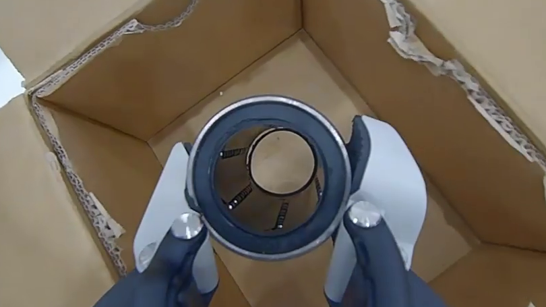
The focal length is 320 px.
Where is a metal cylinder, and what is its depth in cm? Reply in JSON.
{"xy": [266, 241], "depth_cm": 9.3}
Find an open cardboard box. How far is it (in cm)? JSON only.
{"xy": [469, 24], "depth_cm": 17.6}
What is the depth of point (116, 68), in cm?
23.2
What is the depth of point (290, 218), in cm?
10.0
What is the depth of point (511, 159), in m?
0.182
